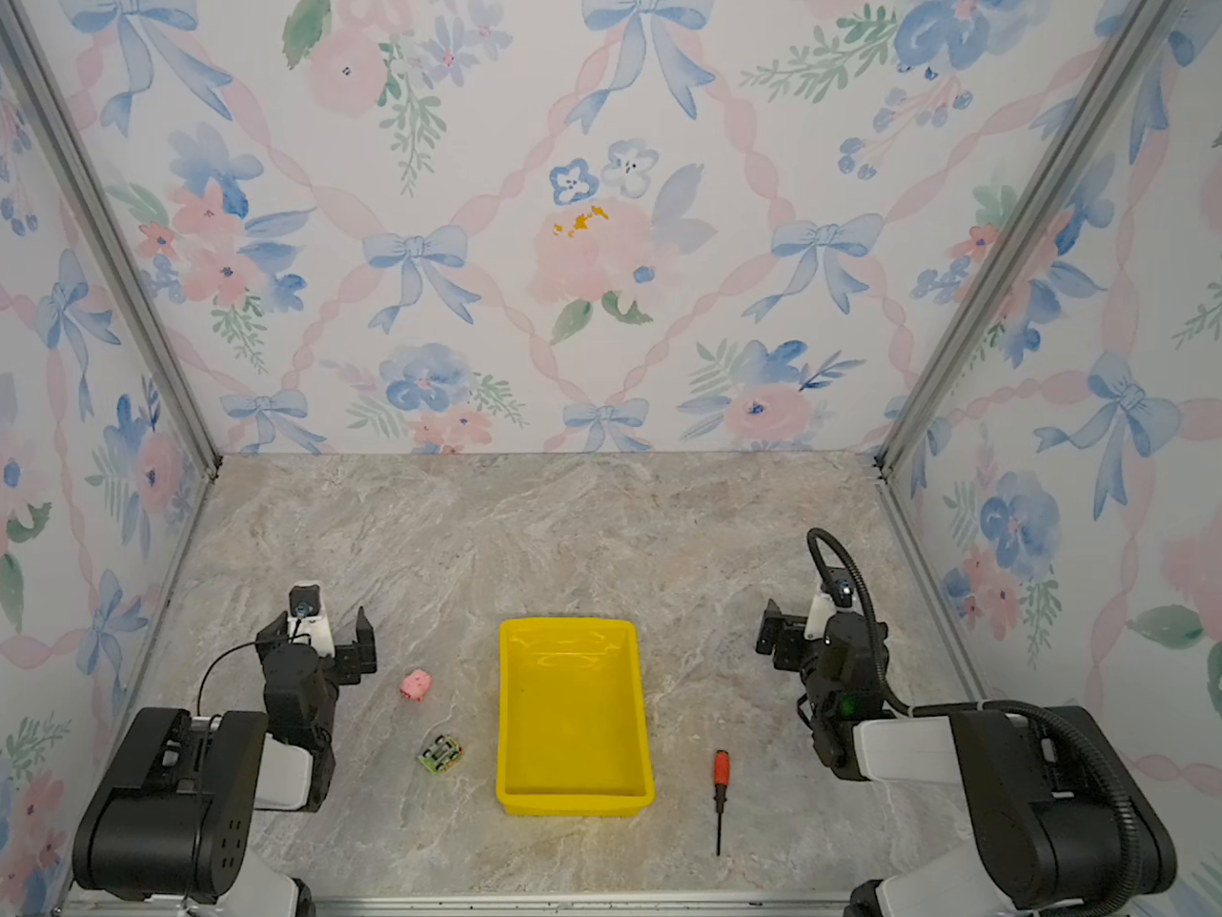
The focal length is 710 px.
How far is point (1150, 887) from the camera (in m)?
0.456
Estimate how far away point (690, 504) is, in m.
1.166
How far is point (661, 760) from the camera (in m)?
0.900
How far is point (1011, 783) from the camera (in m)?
0.478
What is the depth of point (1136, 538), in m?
0.774
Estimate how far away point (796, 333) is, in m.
1.065
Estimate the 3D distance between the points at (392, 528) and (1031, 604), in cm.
89.9
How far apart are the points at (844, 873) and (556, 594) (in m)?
0.497
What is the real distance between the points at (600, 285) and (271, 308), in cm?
47.8
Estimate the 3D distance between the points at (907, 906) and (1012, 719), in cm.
21.0
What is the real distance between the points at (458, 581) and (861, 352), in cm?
71.6
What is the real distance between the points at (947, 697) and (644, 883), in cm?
48.8
